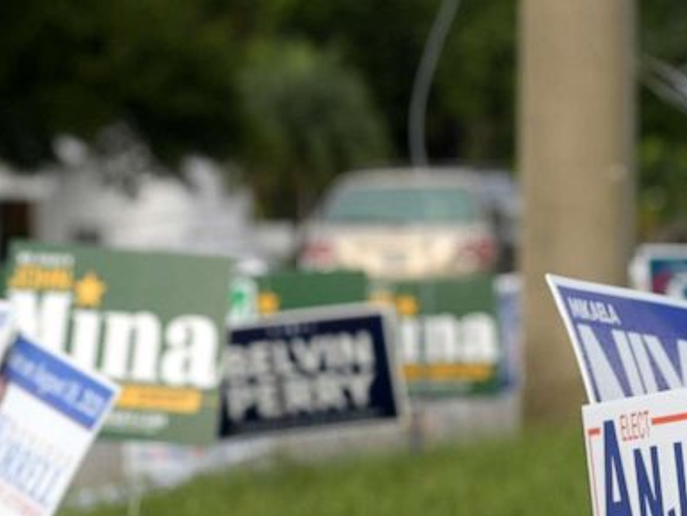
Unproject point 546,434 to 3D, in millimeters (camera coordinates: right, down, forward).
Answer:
(977, 848, 12283)

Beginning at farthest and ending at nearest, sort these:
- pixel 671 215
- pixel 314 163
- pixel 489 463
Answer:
pixel 314 163 > pixel 671 215 > pixel 489 463

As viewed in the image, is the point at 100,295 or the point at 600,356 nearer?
the point at 600,356

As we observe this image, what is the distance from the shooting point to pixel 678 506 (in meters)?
3.96

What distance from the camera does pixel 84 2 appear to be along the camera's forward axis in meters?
48.5

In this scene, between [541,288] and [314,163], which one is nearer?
[541,288]

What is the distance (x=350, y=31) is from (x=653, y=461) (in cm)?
7561

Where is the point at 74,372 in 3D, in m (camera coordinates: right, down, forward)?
(-0.65, 0.27, 6.14)

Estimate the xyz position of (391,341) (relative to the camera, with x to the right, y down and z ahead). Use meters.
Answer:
(0.20, 0.35, 10.72)

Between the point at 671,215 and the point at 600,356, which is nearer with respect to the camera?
the point at 600,356

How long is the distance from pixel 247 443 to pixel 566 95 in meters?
2.42

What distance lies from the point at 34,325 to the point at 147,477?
6.15ft

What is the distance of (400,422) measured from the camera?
35.6 feet

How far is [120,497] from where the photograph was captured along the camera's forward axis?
10.4 meters

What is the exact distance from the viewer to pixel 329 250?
78.3 feet

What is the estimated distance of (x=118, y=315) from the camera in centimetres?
947

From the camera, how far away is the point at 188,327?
30.4 ft

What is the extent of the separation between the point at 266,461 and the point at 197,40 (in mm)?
38246

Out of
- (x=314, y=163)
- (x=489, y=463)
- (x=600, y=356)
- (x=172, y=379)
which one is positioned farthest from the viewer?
(x=314, y=163)

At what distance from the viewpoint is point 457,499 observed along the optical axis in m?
10.1

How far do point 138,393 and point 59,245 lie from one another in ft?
2.70

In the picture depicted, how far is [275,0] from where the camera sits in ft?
249

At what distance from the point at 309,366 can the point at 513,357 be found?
5993 millimetres
